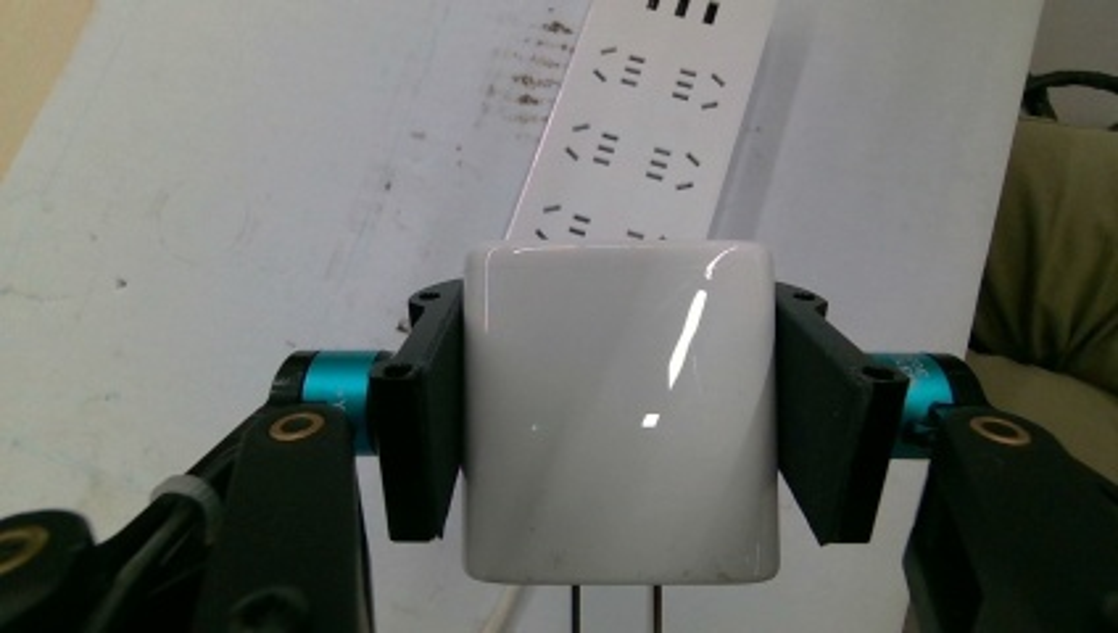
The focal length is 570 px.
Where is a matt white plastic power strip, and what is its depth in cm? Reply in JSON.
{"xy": [660, 120], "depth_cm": 26.5}
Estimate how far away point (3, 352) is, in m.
0.294
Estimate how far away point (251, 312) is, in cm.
29.0
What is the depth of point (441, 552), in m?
0.263
